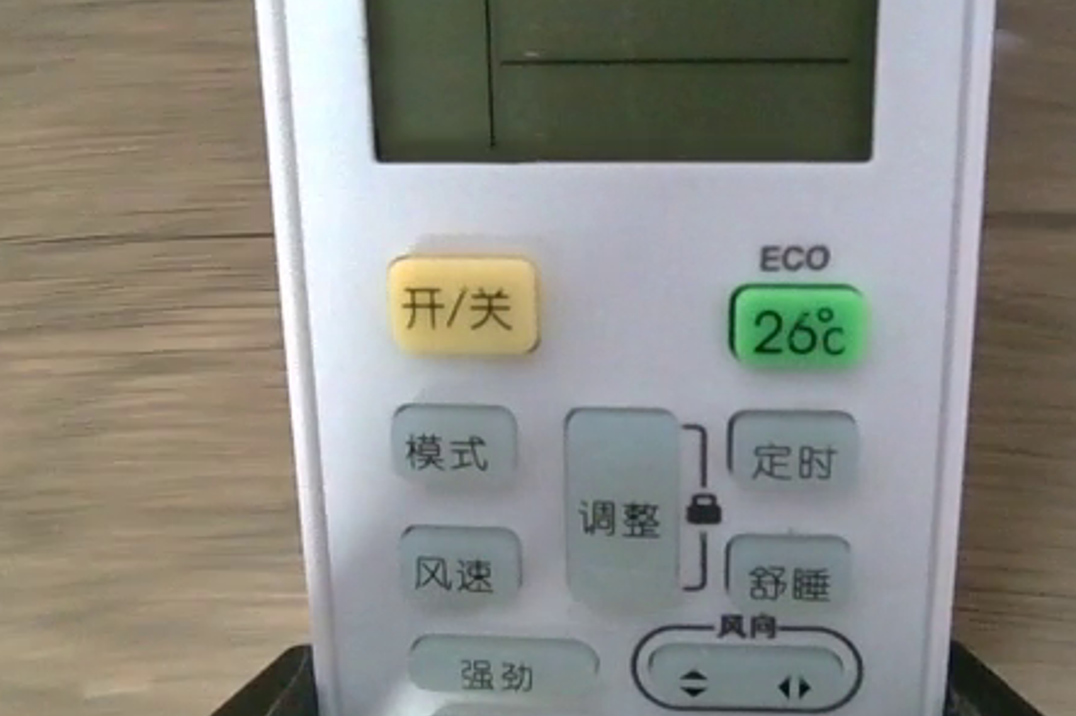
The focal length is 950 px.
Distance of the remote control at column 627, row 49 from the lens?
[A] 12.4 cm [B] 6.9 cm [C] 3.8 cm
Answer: [B] 6.9 cm
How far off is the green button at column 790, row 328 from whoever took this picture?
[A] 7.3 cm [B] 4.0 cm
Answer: [A] 7.3 cm
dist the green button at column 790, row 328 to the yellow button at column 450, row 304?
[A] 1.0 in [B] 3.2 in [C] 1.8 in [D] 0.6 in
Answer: [A] 1.0 in
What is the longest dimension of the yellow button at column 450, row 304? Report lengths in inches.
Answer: 0.5 in
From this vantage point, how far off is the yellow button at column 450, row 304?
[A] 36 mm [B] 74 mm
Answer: [B] 74 mm
